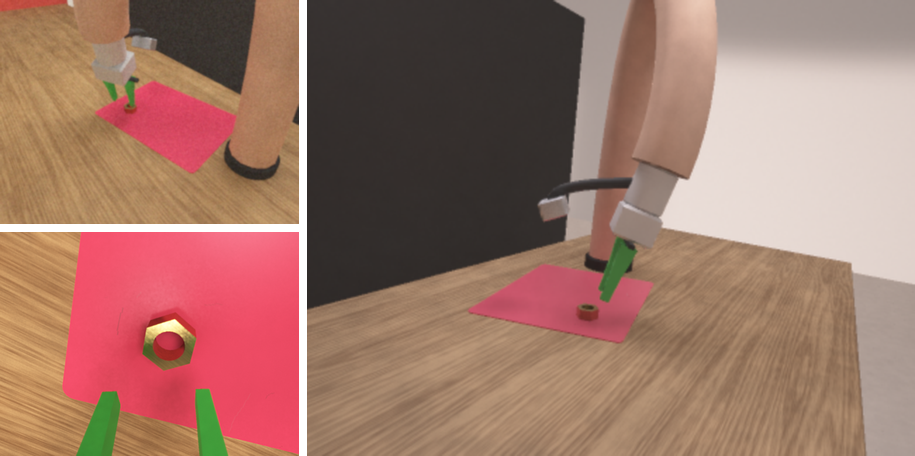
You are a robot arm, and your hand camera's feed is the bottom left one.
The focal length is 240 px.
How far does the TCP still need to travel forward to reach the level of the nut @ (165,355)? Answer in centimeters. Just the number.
2.7

